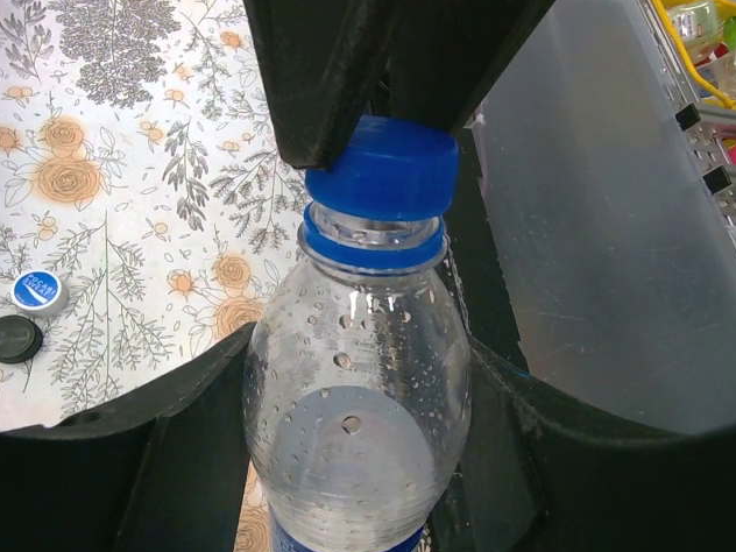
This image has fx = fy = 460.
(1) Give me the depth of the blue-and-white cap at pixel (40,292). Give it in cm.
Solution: 29.3
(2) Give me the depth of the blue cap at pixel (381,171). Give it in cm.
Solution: 8.0
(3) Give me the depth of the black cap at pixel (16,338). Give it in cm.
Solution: 28.3
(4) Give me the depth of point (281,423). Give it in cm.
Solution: 10.1
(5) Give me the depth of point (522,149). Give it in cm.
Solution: 53.4
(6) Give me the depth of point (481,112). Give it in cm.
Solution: 53.5
